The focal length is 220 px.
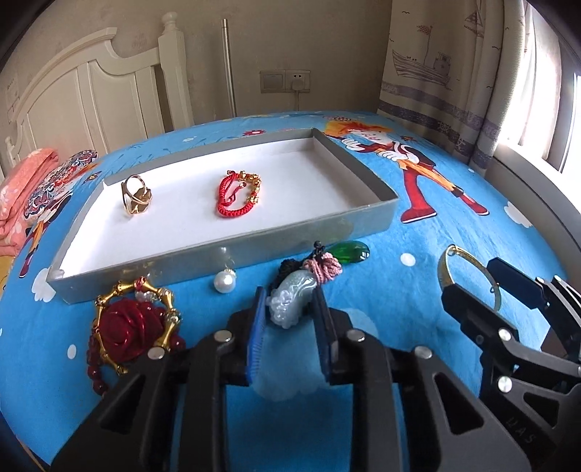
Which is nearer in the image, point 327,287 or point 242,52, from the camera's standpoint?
point 327,287

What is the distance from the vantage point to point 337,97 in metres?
0.704

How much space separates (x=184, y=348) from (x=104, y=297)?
69 millimetres

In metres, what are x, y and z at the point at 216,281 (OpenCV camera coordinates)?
(-0.045, 0.026, 0.133)

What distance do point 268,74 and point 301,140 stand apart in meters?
0.586

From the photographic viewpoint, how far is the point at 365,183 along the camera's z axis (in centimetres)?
19.4

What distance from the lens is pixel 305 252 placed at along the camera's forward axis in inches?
6.31

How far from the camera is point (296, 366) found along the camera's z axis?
105 millimetres

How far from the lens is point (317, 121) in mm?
408

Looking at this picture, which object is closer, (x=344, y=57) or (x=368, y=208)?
(x=368, y=208)

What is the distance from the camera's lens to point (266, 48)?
56.2cm

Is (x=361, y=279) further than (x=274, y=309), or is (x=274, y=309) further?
(x=361, y=279)

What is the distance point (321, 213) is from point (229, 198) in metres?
0.086

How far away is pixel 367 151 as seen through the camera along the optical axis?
0.298 m

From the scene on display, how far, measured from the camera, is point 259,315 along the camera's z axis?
0.307 feet

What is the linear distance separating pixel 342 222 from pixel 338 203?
5.6 cm

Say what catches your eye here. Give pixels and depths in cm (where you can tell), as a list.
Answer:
- pearl earring [224, 281]: 13.2 cm
- gold ring [135, 196]
- pale jade pendant [290, 301]: 11.4 cm
- grey tray [384, 214]: 15.9 cm
- green glass stone [350, 251]
- red cord bracelet [236, 192]

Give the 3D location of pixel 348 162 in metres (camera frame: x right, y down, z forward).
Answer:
(0.060, -0.078, 0.212)
